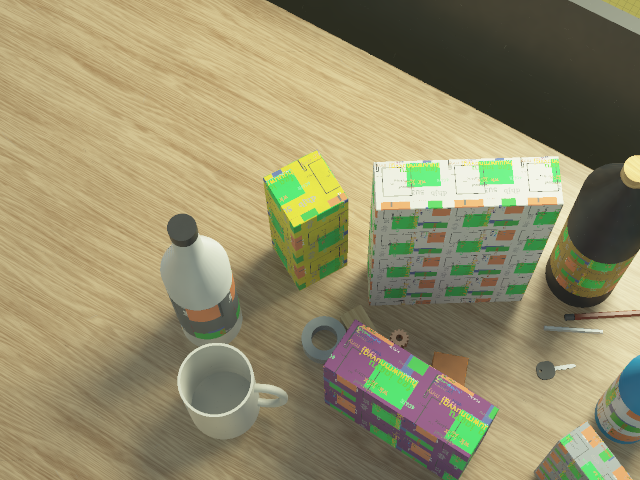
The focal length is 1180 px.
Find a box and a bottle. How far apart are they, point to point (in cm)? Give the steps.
Box: at (406, 401), depth: about 125.8 cm
Bottle: at (200, 284), depth: about 126.5 cm
Difference across the image: about 25.3 cm
Depth difference = 126.5 - 125.8 = 0.7 cm
Distance = sqrt(difference across the image^2 + depth difference^2) = sqrt(25.3^2 + 0.7^2) = 25.3 cm
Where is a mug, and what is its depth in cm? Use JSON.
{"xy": [222, 390], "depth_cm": 142.9}
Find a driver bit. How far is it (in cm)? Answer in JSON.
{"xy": [573, 329], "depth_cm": 145.0}
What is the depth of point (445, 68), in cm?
169.9
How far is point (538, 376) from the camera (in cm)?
143.1
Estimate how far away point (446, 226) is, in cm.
123.6
